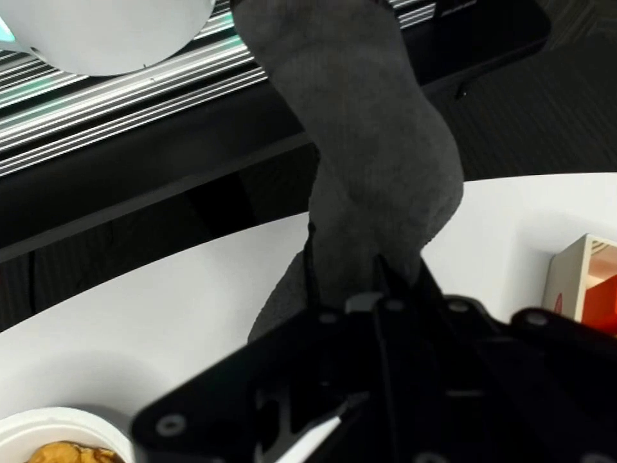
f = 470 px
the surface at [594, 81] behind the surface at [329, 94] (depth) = 119 cm
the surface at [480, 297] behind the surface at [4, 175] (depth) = 5 cm
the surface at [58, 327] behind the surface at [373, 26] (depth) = 25 cm
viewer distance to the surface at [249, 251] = 41 cm
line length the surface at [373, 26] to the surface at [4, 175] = 30 cm
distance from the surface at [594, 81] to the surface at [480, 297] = 126 cm
